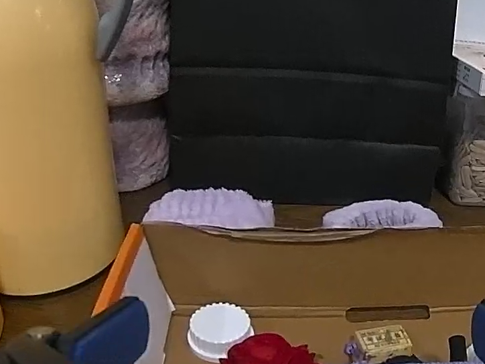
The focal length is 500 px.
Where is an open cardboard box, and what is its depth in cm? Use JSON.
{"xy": [365, 271], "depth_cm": 31.6}
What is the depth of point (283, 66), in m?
0.434
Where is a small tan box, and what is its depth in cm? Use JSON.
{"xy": [382, 340], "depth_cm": 29.0}
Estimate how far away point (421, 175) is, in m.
0.468
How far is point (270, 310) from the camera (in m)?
0.322
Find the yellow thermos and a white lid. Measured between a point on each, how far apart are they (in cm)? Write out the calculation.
Yellow thermos: pixel (17, 90), depth: about 26.6 cm
White lid: pixel (219, 328), depth: about 28.8 cm
Difference in the image plane: about 19.2 cm
Depth difference = 28.8 - 26.6 = 2.2 cm
Distance = sqrt(difference in the image plane^2 + depth difference^2) = sqrt(19.2^2 + 2.2^2) = 19.3 cm
